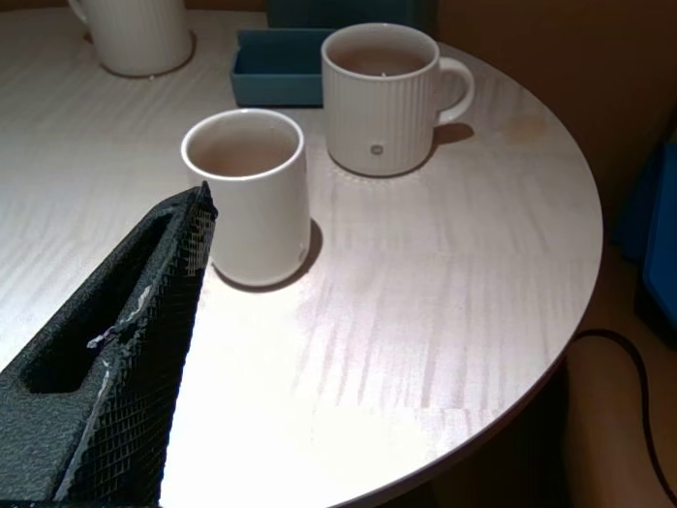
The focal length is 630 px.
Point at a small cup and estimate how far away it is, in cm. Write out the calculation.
Pixel: (245, 154)
Edges: (233, 110), (280, 281)
Size in the image = sqrt((280 - 233)^2 + (281 - 110)^2) = 177 px
Real size ≈ 11.4 cm
Depth = focal length * real size / size in the image = 630 * 11.4 / 177 = 40.6 cm
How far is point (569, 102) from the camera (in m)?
0.734
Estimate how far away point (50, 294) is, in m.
0.406
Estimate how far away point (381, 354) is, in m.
0.389
